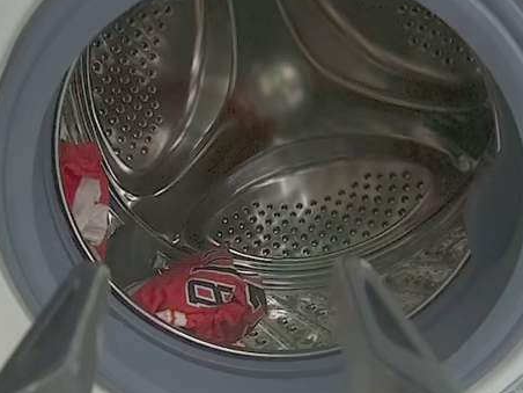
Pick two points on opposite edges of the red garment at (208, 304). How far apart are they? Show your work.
True span ≈ 9.4 cm
Edge pixels: (171, 267), (242, 338)
Span in pixels = √((242 − 171)² + (338 − 267)²) = 100 px
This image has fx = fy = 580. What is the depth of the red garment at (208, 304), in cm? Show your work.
Depth = focal length × true span / span in pixels = 580 × 9.4 / 100 = 54.5 cm
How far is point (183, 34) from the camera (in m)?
0.669
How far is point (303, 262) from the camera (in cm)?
79.2
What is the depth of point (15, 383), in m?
0.083
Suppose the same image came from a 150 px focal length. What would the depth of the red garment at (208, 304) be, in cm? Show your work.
Depth = focal length × true span / span in pixels = 150 × 9.4 / 100 = 14.1 cm
